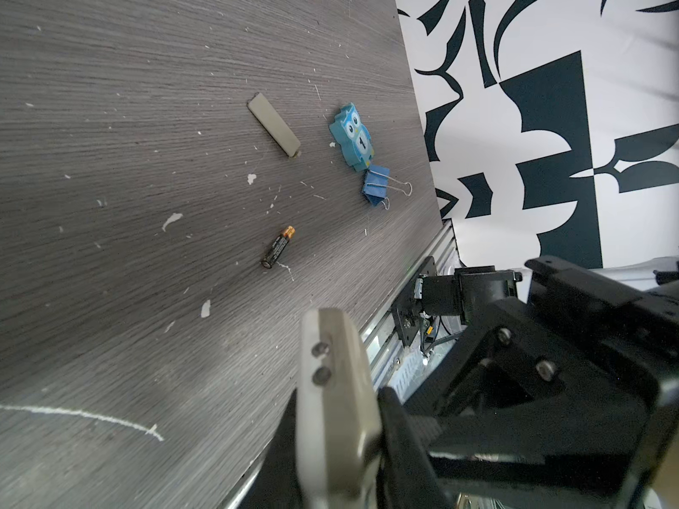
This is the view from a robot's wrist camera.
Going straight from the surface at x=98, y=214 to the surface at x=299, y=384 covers 15.7 centimeters.
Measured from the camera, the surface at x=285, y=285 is 26.2 centimeters away.
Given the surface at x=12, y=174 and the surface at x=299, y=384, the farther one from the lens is the surface at x=12, y=174.
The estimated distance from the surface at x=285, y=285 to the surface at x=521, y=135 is 60.7 centimeters.
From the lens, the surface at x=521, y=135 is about 59.5 centimeters away.
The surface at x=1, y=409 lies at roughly 12.6 centimeters from the camera.
